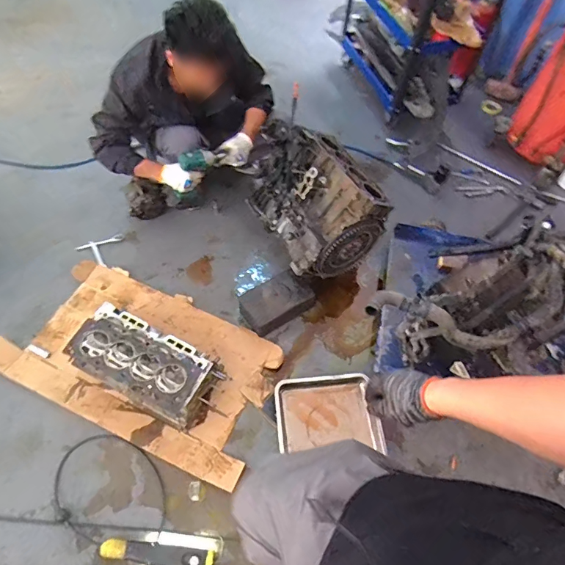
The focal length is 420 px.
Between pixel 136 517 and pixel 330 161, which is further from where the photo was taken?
pixel 330 161

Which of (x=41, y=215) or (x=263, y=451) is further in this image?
(x=41, y=215)

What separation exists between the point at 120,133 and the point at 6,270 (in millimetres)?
752

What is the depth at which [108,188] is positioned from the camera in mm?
1876

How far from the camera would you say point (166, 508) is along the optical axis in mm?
1313

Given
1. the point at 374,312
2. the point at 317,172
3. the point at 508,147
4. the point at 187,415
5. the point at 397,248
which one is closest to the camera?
the point at 374,312

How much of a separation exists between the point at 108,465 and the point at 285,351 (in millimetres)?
719

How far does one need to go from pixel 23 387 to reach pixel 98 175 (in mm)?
932

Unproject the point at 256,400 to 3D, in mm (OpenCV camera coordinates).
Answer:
(-94, 423, 1520)

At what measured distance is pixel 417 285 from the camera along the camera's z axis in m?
1.858

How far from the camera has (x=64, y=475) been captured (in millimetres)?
1353

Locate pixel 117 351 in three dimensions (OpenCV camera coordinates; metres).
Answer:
(-0.540, 0.226, 1.378)

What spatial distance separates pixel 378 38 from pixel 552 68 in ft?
3.124

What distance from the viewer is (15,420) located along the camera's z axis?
1446 mm

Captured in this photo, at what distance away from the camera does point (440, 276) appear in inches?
70.41

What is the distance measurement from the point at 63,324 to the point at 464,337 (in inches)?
55.73

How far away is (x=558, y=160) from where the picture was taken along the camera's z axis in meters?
2.140

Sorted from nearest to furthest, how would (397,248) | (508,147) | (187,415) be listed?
(187,415) → (397,248) → (508,147)

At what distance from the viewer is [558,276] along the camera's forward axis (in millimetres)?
1276

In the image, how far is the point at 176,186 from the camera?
1.626 metres

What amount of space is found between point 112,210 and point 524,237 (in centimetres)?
165.6

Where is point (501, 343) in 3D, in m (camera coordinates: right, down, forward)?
(0.617, 0.170, 1.190)

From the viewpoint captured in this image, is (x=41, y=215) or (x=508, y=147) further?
(x=508, y=147)
